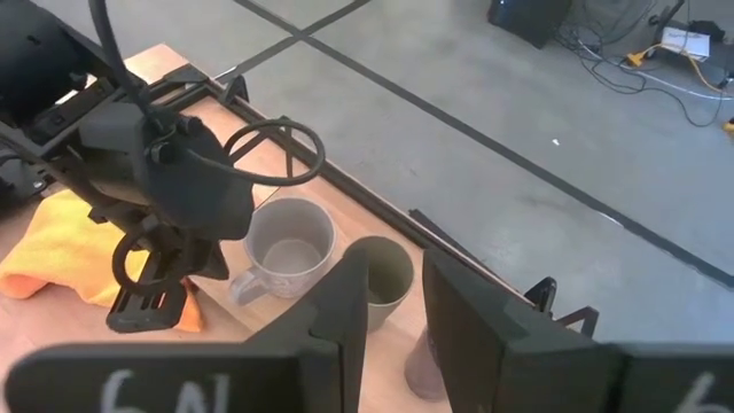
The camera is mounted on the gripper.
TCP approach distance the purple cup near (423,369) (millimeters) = 220
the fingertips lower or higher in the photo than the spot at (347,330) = higher
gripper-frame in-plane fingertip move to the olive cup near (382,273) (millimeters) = right 6, then down 153
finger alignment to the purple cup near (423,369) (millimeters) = right 51, then down 251
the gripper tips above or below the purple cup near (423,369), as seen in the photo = above
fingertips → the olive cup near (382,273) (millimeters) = 300
